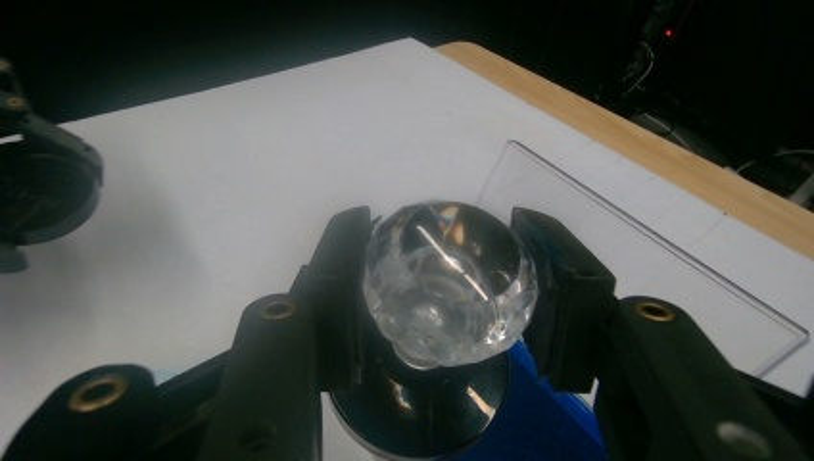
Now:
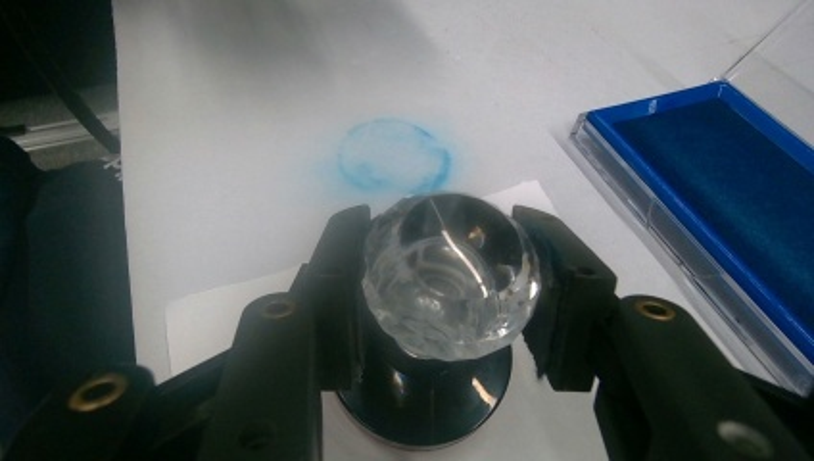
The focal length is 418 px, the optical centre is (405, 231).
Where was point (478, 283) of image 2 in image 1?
moved
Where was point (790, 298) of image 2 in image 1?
out of view
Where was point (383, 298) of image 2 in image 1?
moved
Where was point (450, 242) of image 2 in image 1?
moved
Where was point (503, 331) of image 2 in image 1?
moved
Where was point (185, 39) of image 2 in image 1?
out of view
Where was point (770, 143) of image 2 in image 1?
hidden
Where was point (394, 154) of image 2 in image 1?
hidden
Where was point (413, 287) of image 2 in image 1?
moved
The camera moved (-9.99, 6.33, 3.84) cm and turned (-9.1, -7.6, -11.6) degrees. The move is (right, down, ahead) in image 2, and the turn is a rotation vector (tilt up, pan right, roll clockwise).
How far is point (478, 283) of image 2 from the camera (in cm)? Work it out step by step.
Same point in image 1: it moved, so can't triangulate
Depth ≈ 8.1 cm
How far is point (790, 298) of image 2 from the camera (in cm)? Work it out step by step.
Same point in image 1: out of view, so can't triangulate
Depth ≈ 13.7 cm
